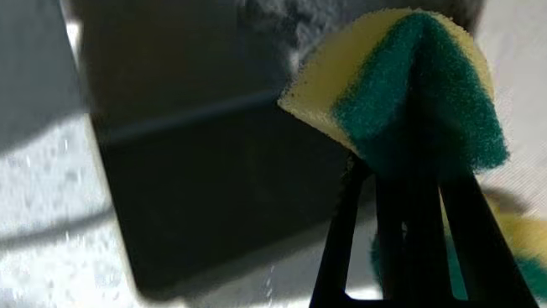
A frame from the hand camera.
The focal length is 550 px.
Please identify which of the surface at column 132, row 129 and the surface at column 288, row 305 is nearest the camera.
the surface at column 132, row 129

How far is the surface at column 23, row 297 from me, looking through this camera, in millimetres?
235 millimetres

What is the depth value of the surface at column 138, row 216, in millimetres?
253 millimetres

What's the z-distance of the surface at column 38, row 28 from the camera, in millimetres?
221 millimetres

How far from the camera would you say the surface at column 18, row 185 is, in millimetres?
227 millimetres

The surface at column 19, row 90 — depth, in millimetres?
221 millimetres

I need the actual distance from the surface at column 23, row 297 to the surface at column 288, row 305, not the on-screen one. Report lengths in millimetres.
129 millimetres

